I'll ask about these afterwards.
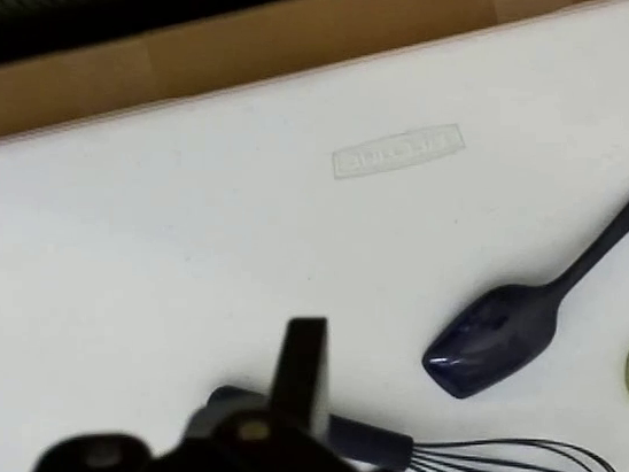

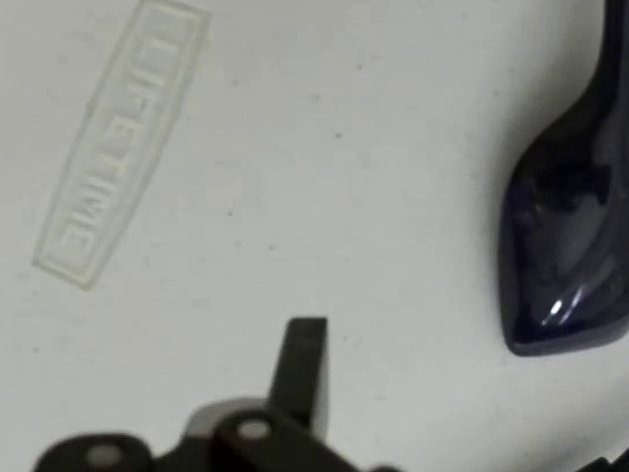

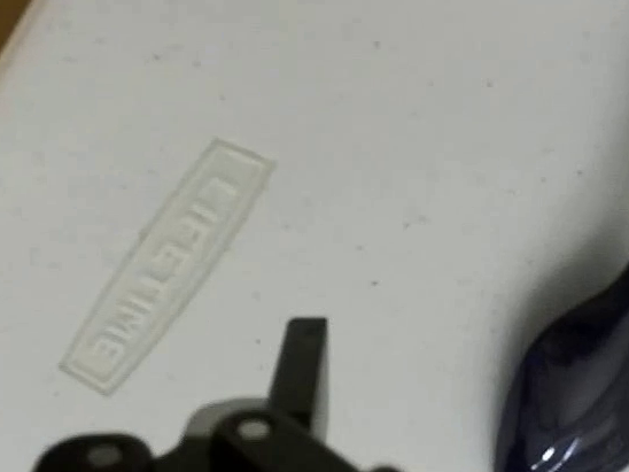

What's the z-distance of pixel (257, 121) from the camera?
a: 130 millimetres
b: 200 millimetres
b
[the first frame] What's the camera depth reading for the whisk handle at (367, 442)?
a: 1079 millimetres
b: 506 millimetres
b
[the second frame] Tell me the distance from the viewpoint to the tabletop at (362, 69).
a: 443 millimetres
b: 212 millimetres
b
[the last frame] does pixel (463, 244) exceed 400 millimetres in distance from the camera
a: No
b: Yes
a
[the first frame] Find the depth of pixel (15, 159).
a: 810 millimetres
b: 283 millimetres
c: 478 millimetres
c
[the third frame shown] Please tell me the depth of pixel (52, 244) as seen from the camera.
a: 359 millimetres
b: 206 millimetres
b
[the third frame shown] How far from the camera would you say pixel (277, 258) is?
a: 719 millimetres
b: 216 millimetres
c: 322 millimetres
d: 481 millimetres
b
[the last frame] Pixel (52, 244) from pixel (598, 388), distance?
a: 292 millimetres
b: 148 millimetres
b
